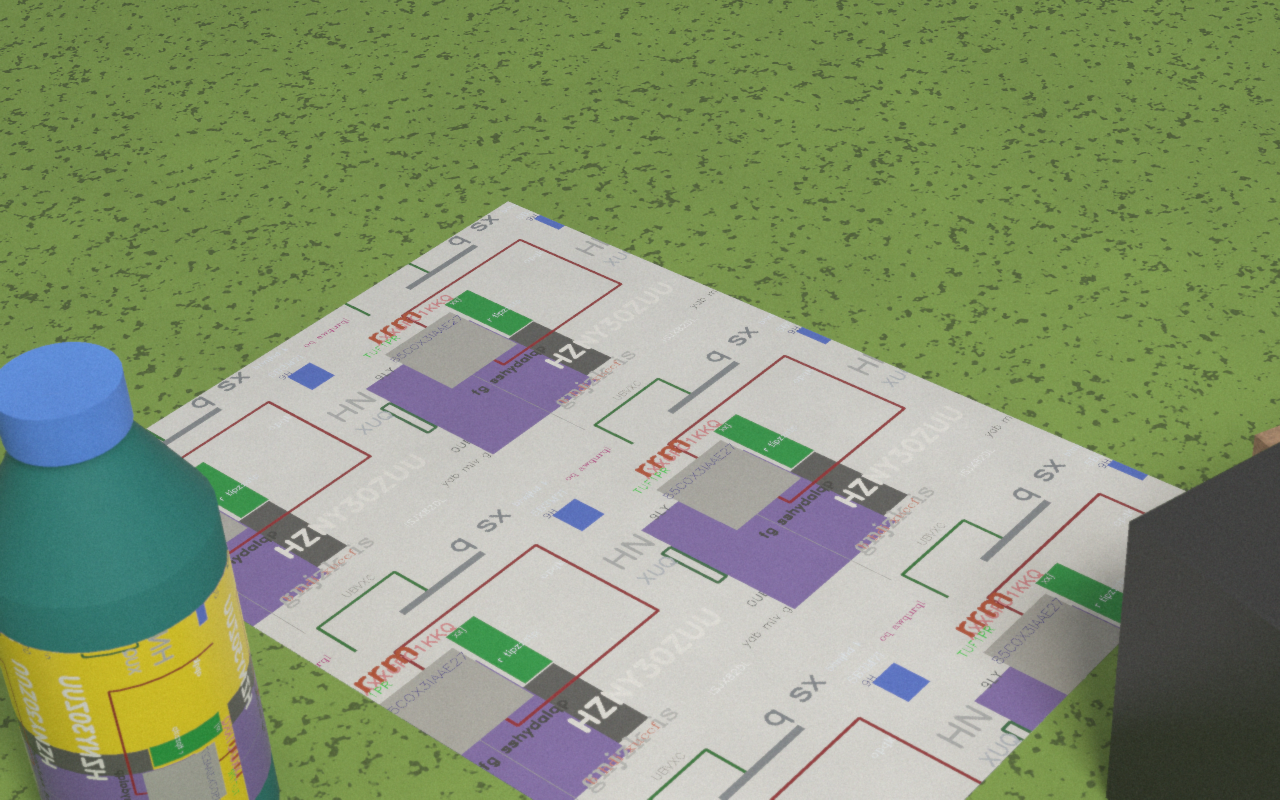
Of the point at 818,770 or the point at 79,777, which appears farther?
the point at 818,770

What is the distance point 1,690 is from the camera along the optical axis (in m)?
0.65

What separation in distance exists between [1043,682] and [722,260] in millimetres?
230

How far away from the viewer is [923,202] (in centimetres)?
82.9

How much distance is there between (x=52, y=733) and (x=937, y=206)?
1.285 ft

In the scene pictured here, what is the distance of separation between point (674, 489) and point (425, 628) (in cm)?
9.2

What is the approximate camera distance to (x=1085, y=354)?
2.462 ft

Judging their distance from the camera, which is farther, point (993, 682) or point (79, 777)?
point (993, 682)

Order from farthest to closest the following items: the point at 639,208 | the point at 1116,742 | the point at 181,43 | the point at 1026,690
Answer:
the point at 181,43 > the point at 639,208 > the point at 1026,690 > the point at 1116,742

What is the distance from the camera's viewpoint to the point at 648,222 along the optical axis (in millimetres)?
829

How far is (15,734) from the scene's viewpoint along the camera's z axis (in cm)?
63.9

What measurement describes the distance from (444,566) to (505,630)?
0.04 m

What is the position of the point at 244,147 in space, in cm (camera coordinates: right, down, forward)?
(-15.0, -9.6, 88.9)

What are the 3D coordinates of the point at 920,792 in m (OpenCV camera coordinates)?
(0.072, 0.101, 0.602)

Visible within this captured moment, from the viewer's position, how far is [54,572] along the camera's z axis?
0.53 metres

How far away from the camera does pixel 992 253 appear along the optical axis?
80.0 cm

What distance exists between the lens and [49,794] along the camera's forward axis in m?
0.58
